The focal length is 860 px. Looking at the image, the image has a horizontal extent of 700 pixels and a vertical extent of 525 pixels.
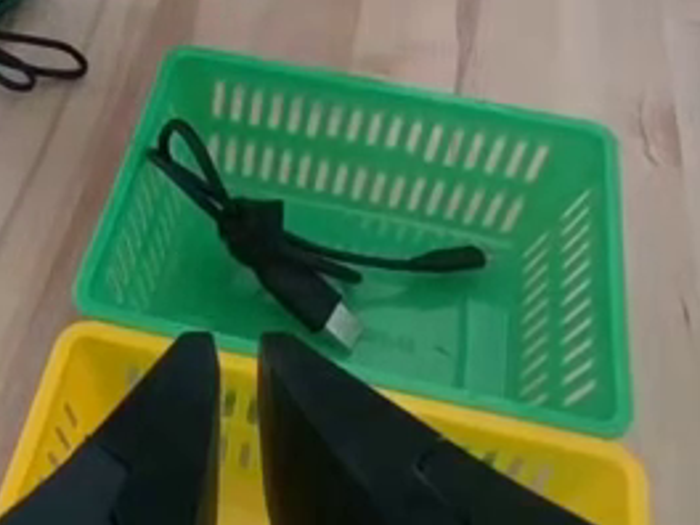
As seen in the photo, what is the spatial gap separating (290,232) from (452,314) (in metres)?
0.06

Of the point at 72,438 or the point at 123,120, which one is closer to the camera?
the point at 72,438

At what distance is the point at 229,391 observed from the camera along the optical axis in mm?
235

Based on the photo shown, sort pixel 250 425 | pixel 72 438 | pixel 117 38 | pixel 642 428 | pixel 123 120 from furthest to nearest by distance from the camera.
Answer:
pixel 117 38, pixel 123 120, pixel 642 428, pixel 250 425, pixel 72 438

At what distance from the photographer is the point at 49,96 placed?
0.34 m

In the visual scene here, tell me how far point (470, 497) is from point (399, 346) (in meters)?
0.24

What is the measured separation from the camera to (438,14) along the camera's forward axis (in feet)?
1.36

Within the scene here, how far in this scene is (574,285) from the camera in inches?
11.23

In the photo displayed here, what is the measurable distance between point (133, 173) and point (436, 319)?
0.12 metres

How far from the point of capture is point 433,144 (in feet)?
1.02

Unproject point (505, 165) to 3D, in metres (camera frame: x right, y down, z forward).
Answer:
(0.051, -0.034, 0.313)

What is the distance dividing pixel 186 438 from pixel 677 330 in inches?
11.36

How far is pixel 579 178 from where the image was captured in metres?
0.30

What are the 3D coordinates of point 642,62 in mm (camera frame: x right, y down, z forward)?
(127, -90, 416)

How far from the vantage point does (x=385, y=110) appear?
303 mm

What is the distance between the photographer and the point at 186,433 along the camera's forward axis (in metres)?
0.08

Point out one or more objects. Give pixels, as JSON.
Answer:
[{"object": "thin black USB cable", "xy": [269, 242]}]

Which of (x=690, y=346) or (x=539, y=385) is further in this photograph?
(x=690, y=346)
